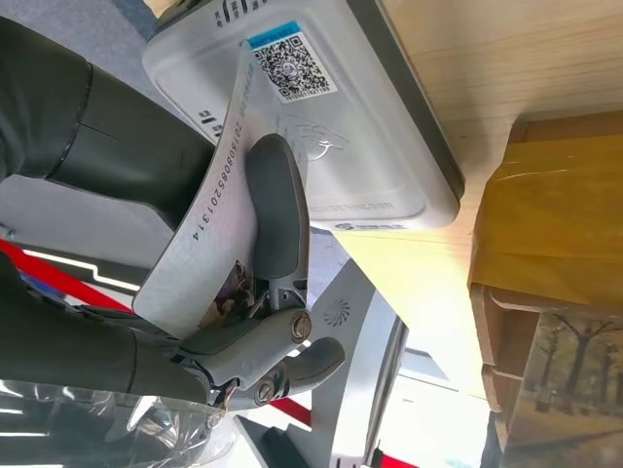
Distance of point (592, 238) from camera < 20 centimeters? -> yep
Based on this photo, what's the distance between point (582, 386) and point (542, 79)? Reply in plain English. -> I'd say 9.6 centimeters.
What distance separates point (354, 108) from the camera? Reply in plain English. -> Point (354, 108) sits about 13.9 centimeters away.
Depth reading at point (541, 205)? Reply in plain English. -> Roughly 13.8 centimeters.
